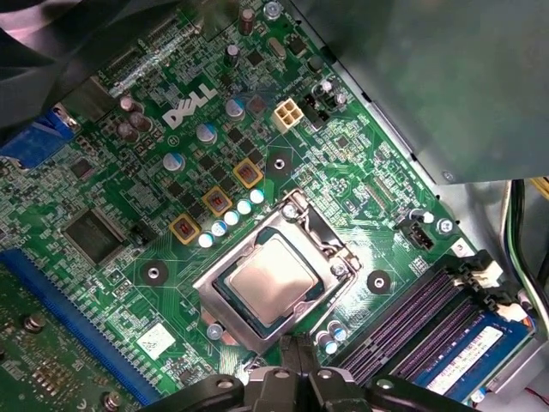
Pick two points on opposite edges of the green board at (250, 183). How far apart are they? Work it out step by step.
True size ≈ 15.9 cm
Edges: (94, 324), (351, 92)
Apparent size = sqrt((351 - 94)^2 + (324 - 92)^2) = 346 px
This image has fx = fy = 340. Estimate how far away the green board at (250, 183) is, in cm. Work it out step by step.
Distance = focal length * true size / apparent size = 340 * 15.9 / 346 = 15.6 cm
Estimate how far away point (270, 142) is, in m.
0.158
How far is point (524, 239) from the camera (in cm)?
18.7
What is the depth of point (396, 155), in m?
0.166
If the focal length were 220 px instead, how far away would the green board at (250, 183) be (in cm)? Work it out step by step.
Distance = focal length * true size / apparent size = 220 * 15.9 / 346 = 10.1 cm
